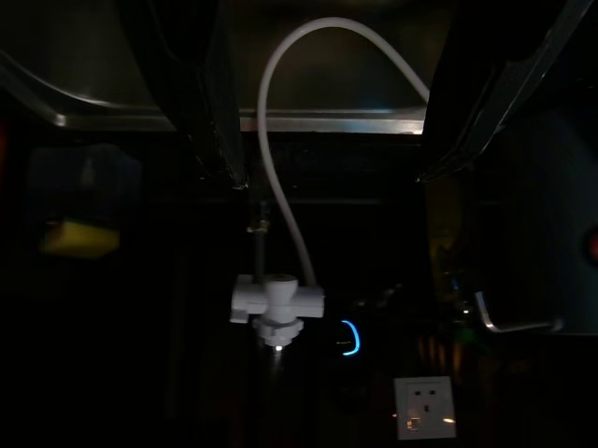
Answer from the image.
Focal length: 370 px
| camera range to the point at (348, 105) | 486 millimeters |
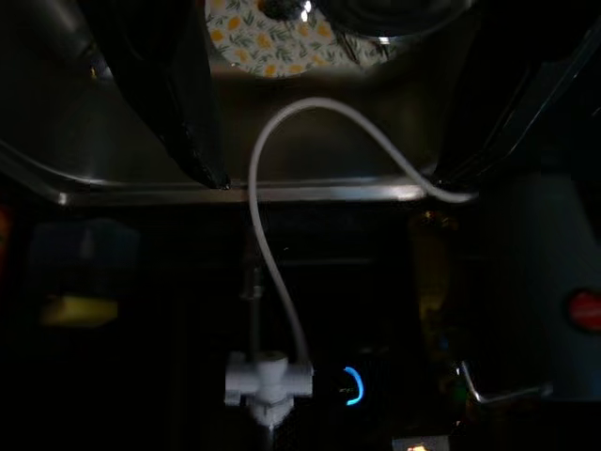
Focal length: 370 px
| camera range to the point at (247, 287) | 503 millimeters |
